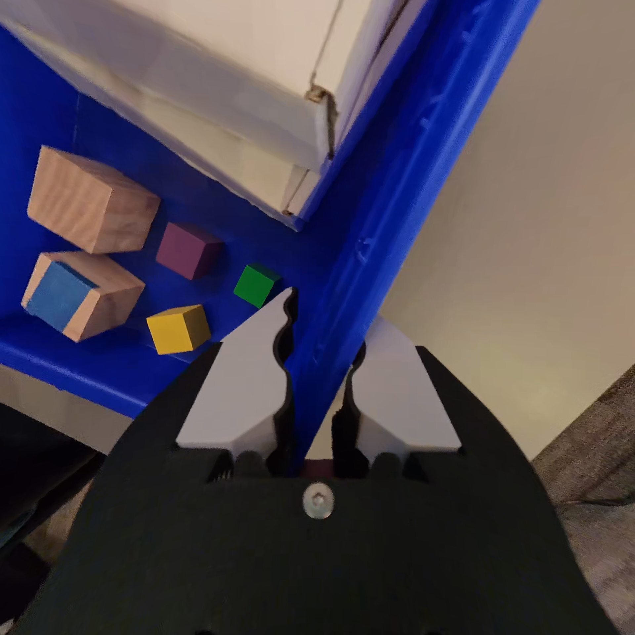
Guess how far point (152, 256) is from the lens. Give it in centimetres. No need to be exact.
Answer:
18 centimetres
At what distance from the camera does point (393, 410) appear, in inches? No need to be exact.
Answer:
3 inches
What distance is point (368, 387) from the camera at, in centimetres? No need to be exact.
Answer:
8 centimetres
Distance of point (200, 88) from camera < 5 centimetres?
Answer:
no
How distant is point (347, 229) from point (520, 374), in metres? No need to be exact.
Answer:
0.16 metres
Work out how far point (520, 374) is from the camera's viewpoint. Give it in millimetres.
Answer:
185 millimetres
